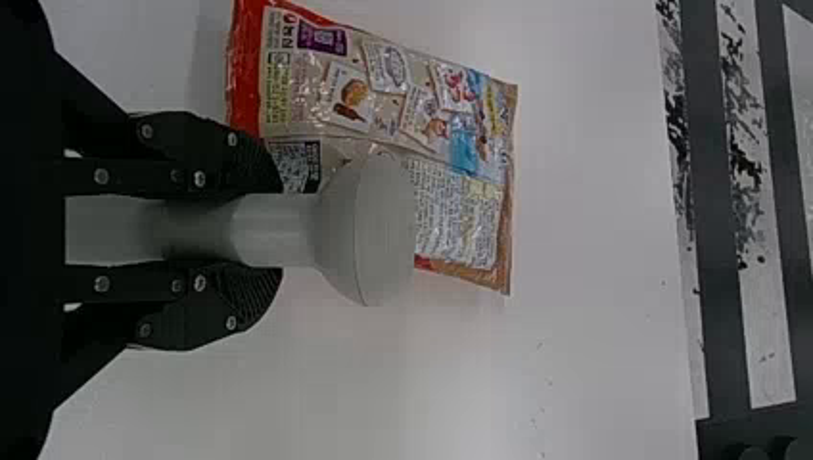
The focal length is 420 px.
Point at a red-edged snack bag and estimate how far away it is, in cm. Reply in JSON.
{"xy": [342, 96], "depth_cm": 25.1}
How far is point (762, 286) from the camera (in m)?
1.99
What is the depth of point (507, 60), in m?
0.38
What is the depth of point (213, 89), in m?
0.26
